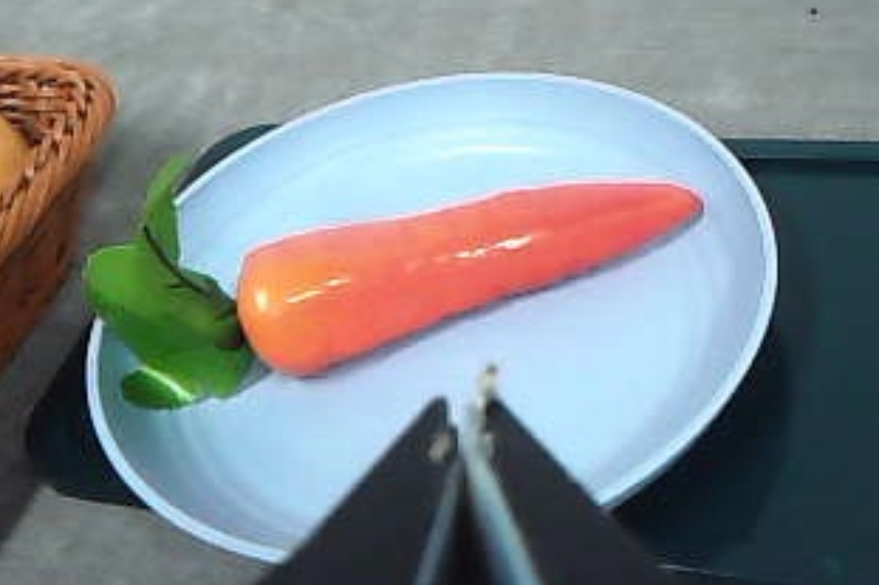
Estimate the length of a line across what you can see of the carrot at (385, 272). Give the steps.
Physical size ≈ 12.2 cm
Edges: (242, 327), (627, 181)
Size in pixels = √((627 - 242)² + (327 - 181)²) = 412 px
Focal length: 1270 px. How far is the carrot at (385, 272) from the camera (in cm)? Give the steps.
Distance from the camera = focal length · physical size / size in pixels = 1270 · 12.2 / 412 = 37.6 cm
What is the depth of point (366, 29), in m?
0.537
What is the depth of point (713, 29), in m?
0.487
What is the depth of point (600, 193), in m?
0.381
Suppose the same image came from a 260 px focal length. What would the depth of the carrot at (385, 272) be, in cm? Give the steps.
Distance from the camera = focal length · physical size / size in pixels = 260 · 12.2 / 412 = 7.7 cm
